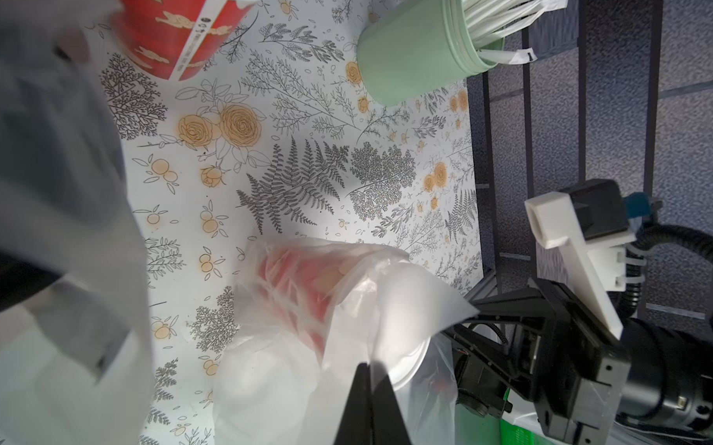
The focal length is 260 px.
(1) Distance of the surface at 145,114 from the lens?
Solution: 226 millimeters
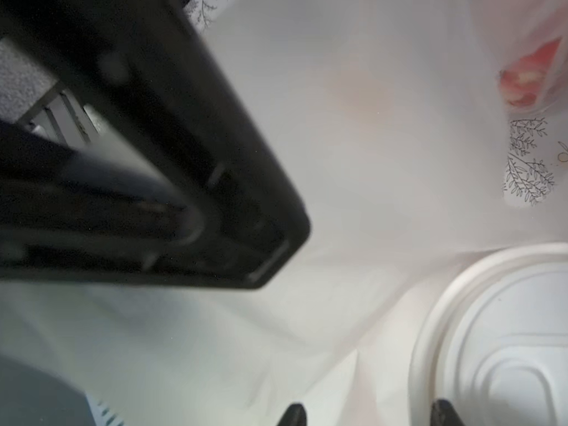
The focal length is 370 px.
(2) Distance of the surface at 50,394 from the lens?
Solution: 424 millimeters
